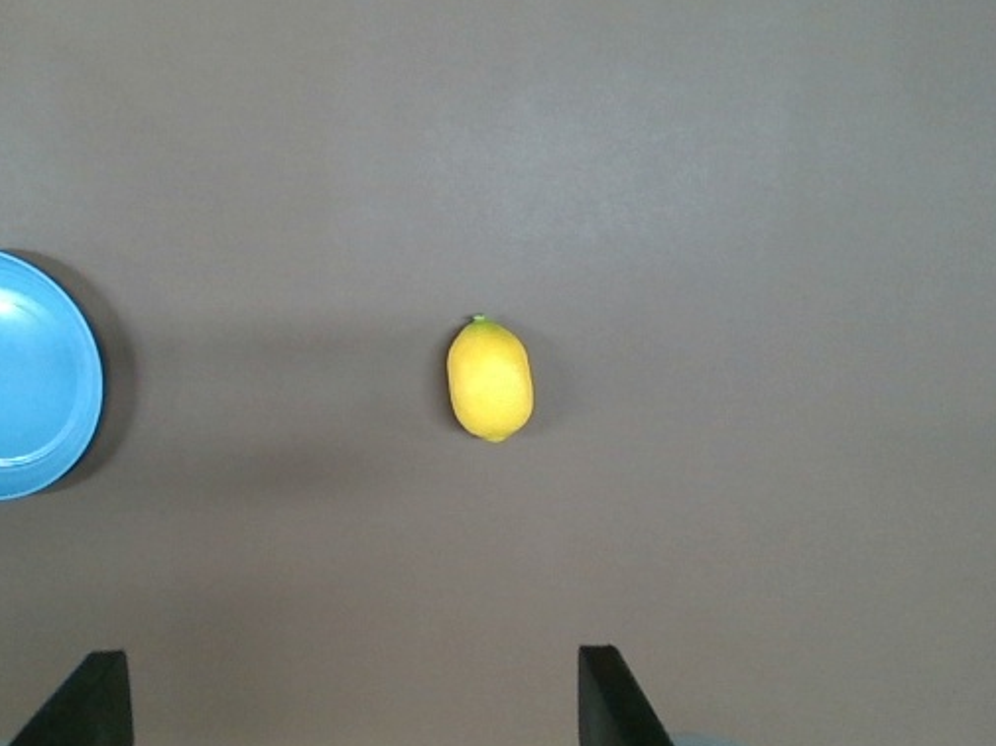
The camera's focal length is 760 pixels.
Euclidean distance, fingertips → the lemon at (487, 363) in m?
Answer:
Roughly 0.389 m.
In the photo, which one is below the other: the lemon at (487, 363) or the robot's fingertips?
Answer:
The robot's fingertips.
